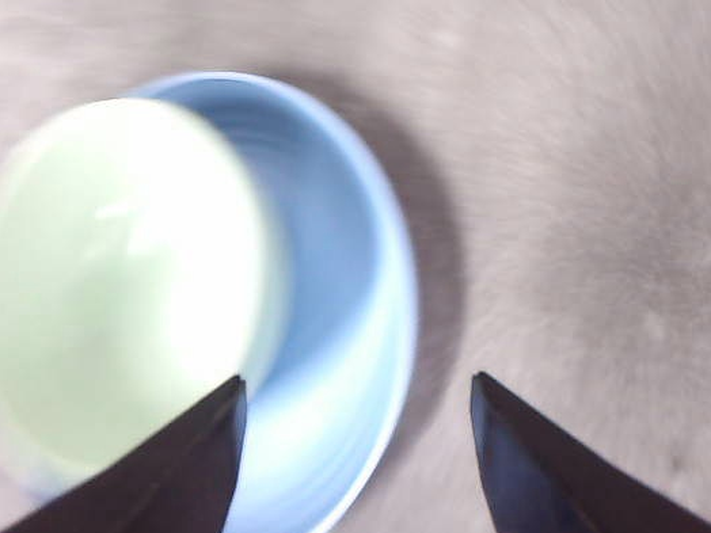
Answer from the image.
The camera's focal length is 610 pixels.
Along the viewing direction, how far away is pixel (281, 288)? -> 213 millimetres.
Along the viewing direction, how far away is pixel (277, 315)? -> 206 millimetres.
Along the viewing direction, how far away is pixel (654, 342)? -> 188 millimetres.
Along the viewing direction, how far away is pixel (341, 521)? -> 226 millimetres.
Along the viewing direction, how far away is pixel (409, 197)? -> 230 millimetres.
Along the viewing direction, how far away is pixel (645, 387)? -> 188 millimetres.
